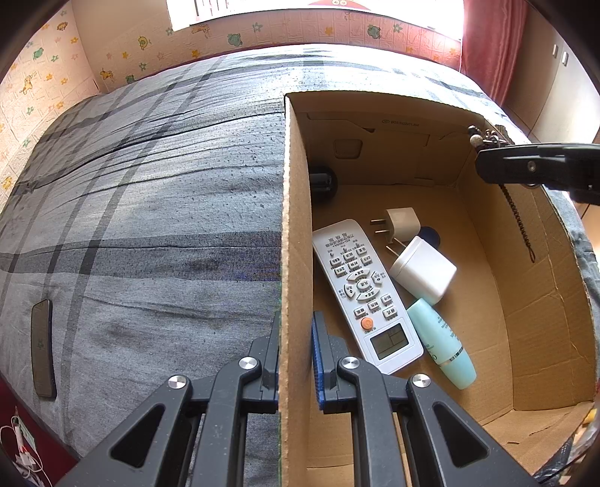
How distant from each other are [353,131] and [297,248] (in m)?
0.161

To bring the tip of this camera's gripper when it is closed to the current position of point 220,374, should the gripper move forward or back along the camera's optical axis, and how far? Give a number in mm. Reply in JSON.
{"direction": "back", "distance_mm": 59}

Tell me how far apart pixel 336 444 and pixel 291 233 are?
16.1cm

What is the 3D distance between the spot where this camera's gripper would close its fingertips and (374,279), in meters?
0.079

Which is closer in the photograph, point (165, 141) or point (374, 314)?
point (374, 314)

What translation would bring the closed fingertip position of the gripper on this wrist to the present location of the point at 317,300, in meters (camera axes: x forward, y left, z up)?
(0.059, -0.018, 0.001)

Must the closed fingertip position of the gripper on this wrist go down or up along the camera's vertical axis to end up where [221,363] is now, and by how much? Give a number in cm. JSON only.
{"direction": "down", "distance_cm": 4.9}

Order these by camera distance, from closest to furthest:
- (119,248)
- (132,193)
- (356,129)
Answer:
(356,129), (119,248), (132,193)

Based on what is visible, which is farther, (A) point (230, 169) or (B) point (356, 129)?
(A) point (230, 169)

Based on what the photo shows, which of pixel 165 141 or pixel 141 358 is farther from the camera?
pixel 165 141

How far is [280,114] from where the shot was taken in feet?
1.101

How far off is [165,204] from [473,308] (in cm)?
37.1

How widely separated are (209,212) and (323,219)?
12.7 cm

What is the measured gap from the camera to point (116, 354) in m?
0.168

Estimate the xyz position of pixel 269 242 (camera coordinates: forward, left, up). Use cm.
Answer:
(22.1, 2.5, 1.6)

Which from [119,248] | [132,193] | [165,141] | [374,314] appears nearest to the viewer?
[374,314]

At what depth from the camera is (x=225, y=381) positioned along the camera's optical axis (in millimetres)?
69

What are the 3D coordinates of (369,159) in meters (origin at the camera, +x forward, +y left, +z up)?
(0.225, -0.080, 0.108)

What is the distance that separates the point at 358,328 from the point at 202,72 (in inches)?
30.87

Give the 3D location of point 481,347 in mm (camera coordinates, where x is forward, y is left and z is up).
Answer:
(155, -176, -84)

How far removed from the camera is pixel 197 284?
204 millimetres

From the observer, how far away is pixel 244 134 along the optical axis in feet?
1.037

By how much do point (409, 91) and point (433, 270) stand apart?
498 mm

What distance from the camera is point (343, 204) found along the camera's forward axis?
239 millimetres

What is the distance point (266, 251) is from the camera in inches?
8.51

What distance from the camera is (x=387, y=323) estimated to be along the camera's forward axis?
0.162 metres

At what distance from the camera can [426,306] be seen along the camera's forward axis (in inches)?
6.35
